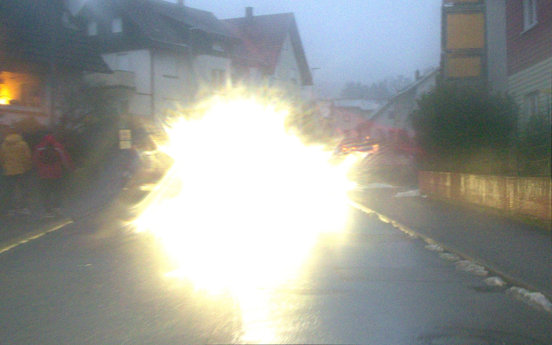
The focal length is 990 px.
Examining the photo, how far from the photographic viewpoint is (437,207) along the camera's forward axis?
78.3 feet

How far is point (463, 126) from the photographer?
2418 centimetres

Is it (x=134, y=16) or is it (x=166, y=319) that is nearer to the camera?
(x=166, y=319)

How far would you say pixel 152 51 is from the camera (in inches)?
2465

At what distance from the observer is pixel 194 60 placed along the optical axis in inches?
2572

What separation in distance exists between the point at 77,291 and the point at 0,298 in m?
0.87

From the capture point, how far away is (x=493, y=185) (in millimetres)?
21372

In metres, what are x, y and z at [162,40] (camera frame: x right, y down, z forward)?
(-7.10, -8.09, 62.49)

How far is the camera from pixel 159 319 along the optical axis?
8945mm

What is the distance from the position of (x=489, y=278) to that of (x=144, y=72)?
52.7m

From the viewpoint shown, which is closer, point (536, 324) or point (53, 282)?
point (536, 324)

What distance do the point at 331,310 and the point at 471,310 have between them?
1381 mm

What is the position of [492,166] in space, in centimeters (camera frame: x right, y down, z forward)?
(534, -7, 2404)

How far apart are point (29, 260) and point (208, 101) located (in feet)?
172

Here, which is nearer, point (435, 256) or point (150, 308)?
point (150, 308)

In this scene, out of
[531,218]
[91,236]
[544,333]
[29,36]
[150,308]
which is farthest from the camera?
[29,36]

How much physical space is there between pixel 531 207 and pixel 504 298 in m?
8.37

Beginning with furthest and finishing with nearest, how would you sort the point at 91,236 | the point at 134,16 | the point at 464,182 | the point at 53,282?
the point at 134,16
the point at 464,182
the point at 91,236
the point at 53,282

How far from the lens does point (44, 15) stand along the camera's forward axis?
1347 inches

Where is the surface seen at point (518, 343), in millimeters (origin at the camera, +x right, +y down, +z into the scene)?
(1996, 1412, 8043)

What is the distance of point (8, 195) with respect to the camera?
19.8m

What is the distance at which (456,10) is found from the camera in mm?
36812

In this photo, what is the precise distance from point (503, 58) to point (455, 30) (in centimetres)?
208
